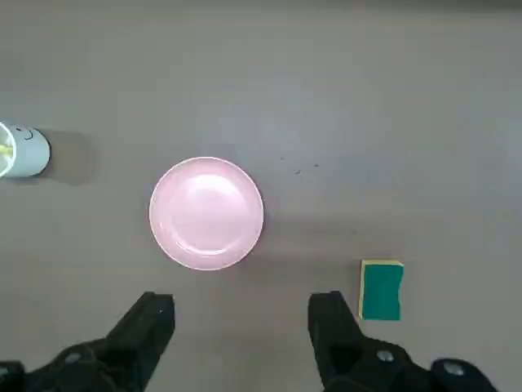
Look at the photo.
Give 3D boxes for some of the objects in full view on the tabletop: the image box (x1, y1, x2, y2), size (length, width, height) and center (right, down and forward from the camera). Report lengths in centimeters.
- pink plate: [149, 157, 263, 270], [19.4, 19.4, 1.7], [-9.6, 3.2, 56.1] cm

